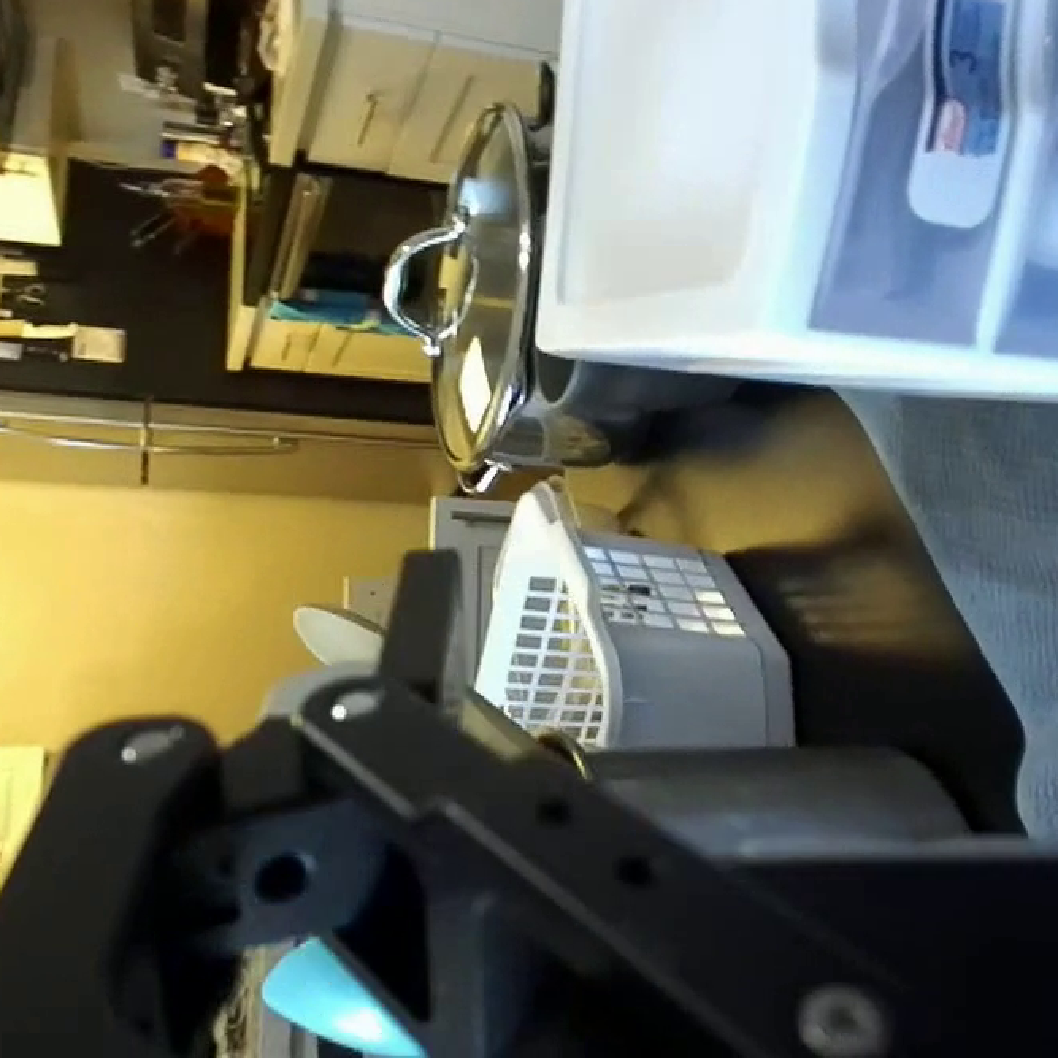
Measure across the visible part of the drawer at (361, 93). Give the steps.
True size ≈ 15.0 cm
Edges: (322, 83), (411, 107)
Apparent size = √((411 − 322)² + (107 − 83)²) = 92 px
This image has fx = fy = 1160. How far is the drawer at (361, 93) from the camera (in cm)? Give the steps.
Depth = focal length × true size / apparent size = 1160 × 15.0 / 92 = 189.1 cm
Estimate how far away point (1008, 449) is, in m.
0.417
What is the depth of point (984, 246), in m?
0.288
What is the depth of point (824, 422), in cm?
54.8
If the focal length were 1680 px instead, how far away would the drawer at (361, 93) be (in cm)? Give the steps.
Depth = focal length × true size / apparent size = 1680 × 15.0 / 92 = 273.9 cm
